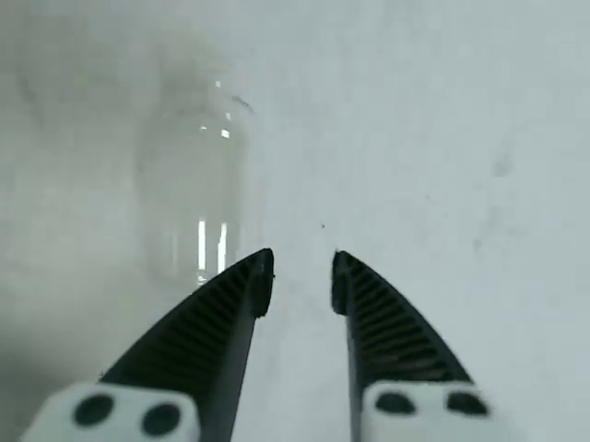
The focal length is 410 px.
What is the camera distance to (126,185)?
0.19m

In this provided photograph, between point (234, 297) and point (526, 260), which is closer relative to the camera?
point (234, 297)

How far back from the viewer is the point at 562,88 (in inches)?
8.36

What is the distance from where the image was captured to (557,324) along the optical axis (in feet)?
0.80

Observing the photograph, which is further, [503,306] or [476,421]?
[503,306]

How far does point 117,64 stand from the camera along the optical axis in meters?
0.18

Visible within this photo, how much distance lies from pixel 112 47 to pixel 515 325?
0.821ft

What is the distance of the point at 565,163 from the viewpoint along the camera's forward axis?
220 millimetres

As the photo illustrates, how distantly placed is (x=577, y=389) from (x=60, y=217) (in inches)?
12.16

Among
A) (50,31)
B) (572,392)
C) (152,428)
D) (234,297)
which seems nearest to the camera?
(152,428)

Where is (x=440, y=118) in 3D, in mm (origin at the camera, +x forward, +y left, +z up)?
(205, -67, 51)

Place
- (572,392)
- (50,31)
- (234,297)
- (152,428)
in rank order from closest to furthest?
(152,428)
(234,297)
(50,31)
(572,392)

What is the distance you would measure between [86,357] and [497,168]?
8.98 inches

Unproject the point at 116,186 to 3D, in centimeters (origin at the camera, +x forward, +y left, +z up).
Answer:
(19.1, 8.6, 1.6)

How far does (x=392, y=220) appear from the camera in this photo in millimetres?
212

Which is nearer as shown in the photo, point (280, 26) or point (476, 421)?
point (476, 421)

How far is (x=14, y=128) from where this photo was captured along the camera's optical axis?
7.09 inches

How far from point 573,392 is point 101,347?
0.28 meters

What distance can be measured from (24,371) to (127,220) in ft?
0.30

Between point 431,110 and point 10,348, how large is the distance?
235 millimetres

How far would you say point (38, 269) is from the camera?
0.19 meters

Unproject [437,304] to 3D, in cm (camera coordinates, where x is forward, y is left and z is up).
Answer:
(22.7, -7.3, -4.5)

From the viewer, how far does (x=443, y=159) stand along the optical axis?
20.9 centimetres
